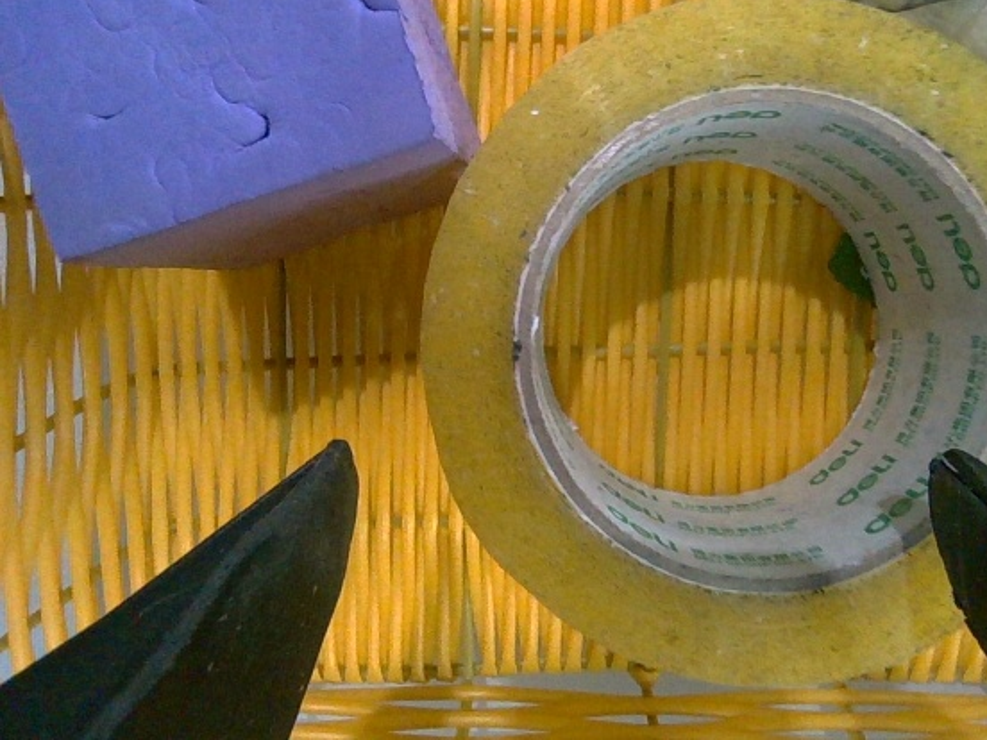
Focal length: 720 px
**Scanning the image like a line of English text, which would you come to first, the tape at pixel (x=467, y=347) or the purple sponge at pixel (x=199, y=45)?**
the purple sponge

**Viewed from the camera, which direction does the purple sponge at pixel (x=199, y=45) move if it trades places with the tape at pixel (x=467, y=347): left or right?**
right

